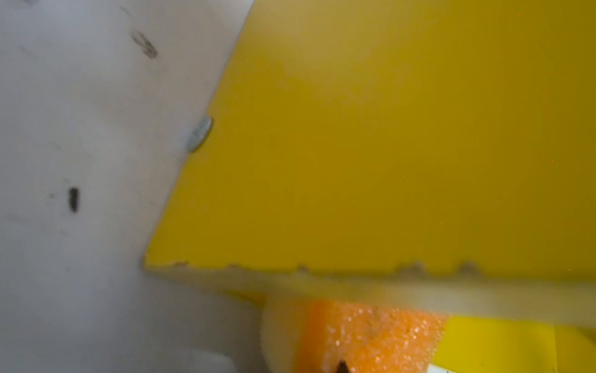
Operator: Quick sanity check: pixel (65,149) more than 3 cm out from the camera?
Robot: Yep
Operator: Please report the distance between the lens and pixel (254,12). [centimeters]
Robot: ~11.0 cm
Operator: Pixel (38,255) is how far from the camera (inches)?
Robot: ~2.6 in
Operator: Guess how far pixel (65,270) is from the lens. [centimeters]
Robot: ~6.7 cm
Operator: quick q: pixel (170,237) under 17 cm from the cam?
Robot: Yep
